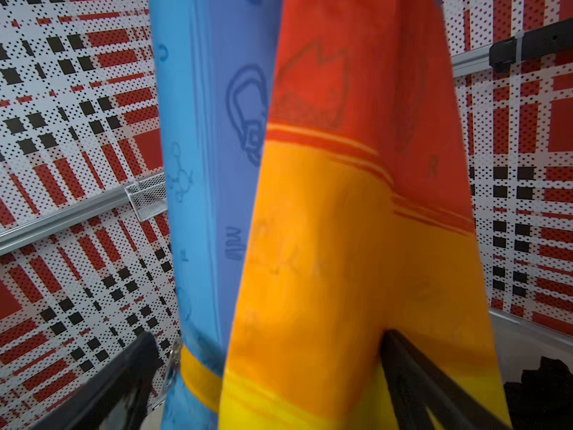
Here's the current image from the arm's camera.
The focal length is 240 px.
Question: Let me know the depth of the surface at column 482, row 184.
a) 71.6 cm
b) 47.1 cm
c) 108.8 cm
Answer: b

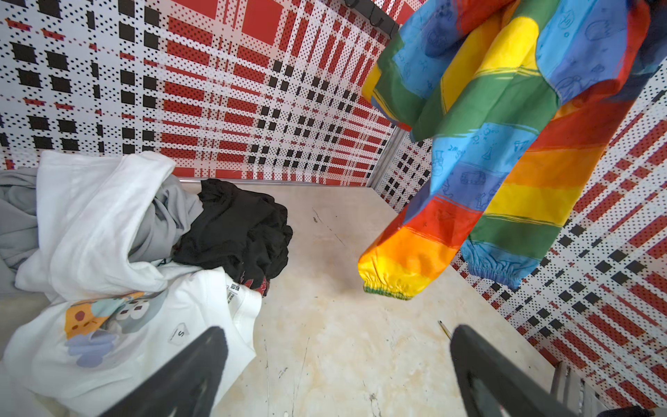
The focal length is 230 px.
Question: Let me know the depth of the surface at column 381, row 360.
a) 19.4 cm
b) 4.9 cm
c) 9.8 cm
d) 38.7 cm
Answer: d

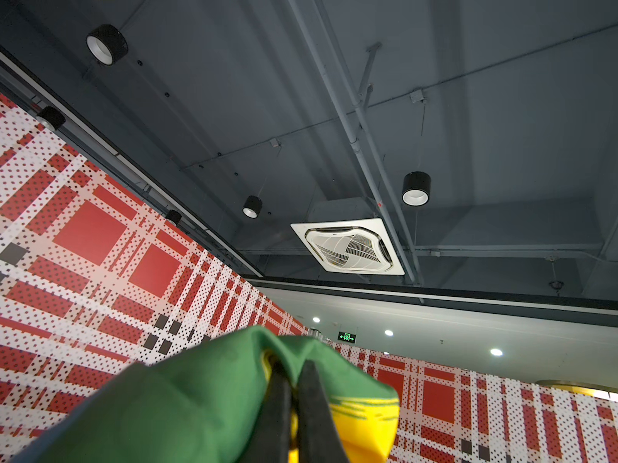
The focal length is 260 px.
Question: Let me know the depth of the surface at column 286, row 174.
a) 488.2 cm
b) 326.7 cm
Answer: b

